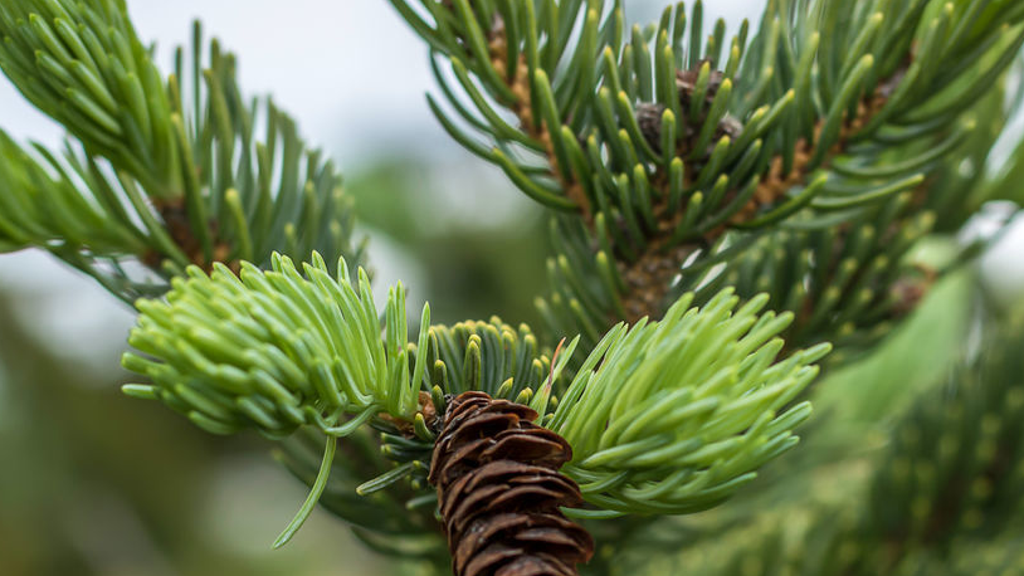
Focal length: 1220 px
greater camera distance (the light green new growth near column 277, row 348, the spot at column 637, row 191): The spot at column 637, row 191
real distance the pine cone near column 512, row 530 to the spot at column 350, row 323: 4.1 centimeters
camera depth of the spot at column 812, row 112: 23.7 centimeters
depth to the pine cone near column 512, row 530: 18.6 centimeters
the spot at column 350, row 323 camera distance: 19.0 centimeters
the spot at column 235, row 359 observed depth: 17.4 centimeters
